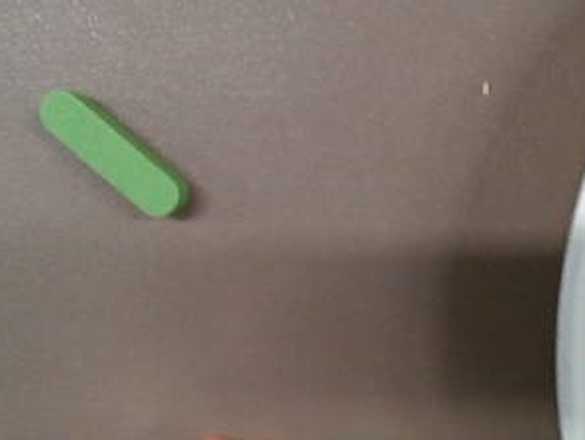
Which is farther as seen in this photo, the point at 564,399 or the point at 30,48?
the point at 30,48

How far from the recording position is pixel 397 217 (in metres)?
0.150

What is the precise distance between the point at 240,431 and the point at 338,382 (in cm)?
2.3

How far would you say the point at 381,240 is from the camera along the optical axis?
151 millimetres

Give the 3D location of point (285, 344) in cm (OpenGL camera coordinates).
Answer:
(-0.1, -2.5, -15.4)

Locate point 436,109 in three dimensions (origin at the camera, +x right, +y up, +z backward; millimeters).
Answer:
(28, 22, -148)

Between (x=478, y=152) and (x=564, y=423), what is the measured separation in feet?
0.175

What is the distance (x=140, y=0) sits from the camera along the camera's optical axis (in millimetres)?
153

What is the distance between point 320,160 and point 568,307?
0.056m

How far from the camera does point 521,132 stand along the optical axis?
14.6cm

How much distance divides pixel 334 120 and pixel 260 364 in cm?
5.1

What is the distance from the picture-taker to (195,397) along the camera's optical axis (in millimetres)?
157

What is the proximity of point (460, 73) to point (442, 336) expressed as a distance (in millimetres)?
52

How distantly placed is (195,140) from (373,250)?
4.2 cm

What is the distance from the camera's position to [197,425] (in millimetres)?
158

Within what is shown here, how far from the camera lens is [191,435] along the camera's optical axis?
0.158m

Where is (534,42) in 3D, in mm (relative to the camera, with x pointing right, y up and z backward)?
(47, 34, -145)

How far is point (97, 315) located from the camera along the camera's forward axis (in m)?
0.158

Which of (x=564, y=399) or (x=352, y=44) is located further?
(x=352, y=44)

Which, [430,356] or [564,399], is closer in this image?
[564,399]

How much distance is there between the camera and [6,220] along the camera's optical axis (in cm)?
15.9
